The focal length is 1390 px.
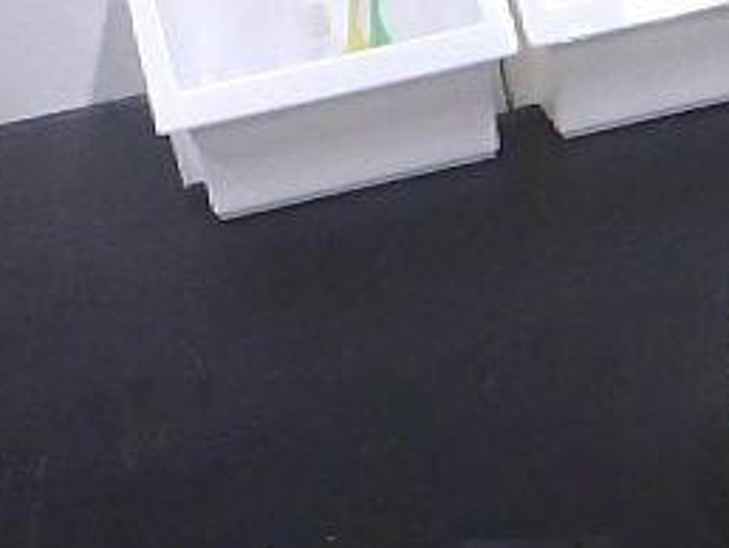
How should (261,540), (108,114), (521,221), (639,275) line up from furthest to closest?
(108,114) → (521,221) → (639,275) → (261,540)

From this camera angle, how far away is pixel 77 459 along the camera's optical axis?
0.476 meters

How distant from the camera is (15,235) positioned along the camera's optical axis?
65.8 cm

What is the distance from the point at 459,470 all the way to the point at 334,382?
7.6cm

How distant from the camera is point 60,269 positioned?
61.5cm

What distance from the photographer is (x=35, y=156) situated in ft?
2.456

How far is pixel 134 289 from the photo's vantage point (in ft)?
1.912

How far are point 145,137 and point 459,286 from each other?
0.896ft

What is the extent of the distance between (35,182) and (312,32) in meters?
0.163

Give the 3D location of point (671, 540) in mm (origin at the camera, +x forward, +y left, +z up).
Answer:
(374, -83, -73)

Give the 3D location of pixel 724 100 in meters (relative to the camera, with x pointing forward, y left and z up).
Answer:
(0.630, -0.164, 0.079)

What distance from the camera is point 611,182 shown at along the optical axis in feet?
1.911

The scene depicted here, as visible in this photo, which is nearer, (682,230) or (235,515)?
(235,515)

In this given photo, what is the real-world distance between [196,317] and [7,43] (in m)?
0.311

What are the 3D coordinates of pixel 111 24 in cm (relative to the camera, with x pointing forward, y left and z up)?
(79.3, 14.2, 14.0)

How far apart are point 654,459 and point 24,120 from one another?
507 mm

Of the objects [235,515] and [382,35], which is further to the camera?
[382,35]

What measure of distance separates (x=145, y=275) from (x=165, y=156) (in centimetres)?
13.3

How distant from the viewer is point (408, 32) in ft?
2.290

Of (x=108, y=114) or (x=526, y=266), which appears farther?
(x=108, y=114)

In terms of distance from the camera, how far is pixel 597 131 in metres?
0.630

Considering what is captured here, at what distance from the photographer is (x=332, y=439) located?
0.455 meters

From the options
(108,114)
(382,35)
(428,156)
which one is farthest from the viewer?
(108,114)
